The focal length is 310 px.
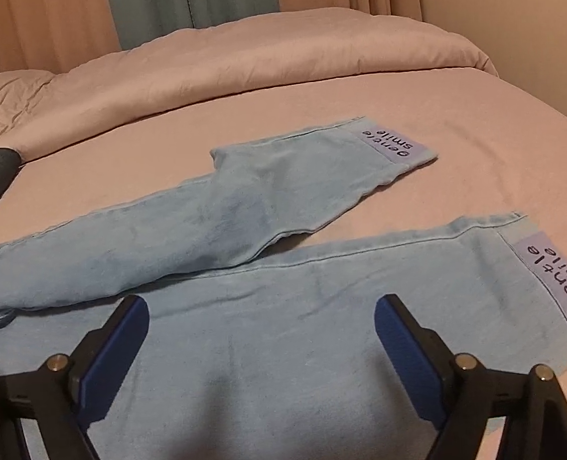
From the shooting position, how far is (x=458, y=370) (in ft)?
0.223

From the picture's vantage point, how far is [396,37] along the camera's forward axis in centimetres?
57.4

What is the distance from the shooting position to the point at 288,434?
144mm

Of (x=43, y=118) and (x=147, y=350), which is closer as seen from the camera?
(x=147, y=350)

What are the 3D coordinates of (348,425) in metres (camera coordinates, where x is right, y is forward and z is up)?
(0.037, 0.143, -0.107)

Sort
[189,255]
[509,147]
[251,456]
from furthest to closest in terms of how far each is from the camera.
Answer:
[509,147], [189,255], [251,456]

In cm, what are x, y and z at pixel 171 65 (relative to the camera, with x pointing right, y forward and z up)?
(-26.2, 63.0, 39.2)

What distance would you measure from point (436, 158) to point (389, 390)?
10.60 inches

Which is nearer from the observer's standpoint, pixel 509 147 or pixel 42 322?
pixel 42 322

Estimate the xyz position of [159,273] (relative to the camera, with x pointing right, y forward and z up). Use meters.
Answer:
(-0.096, 0.228, -0.035)

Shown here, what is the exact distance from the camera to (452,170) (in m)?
0.302

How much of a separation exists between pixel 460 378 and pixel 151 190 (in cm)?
38.0

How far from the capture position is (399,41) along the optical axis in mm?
570

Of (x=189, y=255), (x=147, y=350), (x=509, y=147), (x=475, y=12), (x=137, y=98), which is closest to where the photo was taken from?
(x=147, y=350)

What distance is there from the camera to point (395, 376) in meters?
0.160

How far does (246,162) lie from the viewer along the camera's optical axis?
298 millimetres

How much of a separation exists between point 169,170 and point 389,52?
1.720 ft

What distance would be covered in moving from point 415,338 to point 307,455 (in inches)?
4.02

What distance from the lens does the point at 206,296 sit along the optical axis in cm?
22.3

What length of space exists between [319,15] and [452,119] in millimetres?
838

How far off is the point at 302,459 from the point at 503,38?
1.315 metres

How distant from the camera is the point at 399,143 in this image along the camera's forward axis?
34.7 centimetres

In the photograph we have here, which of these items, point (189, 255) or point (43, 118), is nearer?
point (189, 255)
